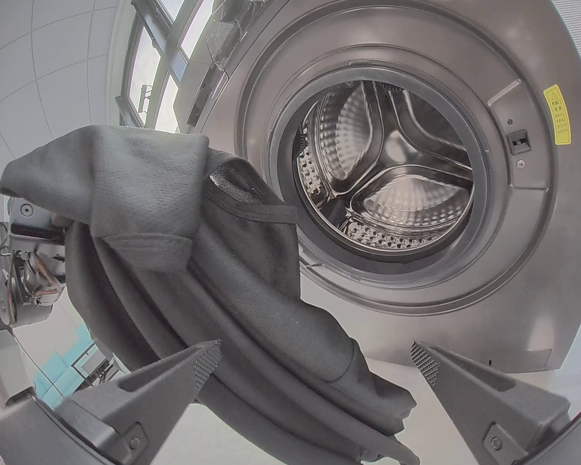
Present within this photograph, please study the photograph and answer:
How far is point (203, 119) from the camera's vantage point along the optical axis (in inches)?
13.92

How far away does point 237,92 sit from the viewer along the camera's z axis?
10.75 inches

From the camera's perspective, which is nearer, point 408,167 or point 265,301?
point 265,301

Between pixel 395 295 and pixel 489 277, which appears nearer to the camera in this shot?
pixel 489 277

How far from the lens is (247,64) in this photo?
0.770 ft

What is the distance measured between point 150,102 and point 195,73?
2.313 meters

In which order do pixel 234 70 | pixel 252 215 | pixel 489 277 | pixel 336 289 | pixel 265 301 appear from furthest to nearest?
pixel 336 289
pixel 234 70
pixel 489 277
pixel 252 215
pixel 265 301

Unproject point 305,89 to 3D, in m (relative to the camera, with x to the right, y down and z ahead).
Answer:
(0.015, -0.173, 0.218)

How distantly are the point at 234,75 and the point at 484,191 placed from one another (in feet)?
1.172

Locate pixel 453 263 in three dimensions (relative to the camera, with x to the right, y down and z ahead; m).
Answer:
(0.213, 0.040, 0.217)

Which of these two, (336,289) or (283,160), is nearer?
(283,160)

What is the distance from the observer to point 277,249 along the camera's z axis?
5.83 inches

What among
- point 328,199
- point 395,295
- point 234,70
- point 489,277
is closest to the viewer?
point 489,277

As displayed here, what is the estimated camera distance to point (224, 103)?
29.9 centimetres

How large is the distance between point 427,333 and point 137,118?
3331 millimetres

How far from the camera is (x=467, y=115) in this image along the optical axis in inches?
5.25

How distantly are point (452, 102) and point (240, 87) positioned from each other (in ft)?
0.900

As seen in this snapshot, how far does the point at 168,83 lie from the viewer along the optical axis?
4.783 ft

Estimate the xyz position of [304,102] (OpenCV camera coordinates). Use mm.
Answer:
(15, -163, 232)

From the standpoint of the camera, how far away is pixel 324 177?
61.2cm

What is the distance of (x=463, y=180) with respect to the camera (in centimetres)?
37.6

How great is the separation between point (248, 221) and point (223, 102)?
27.1 centimetres

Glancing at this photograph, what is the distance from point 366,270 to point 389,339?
19.5cm
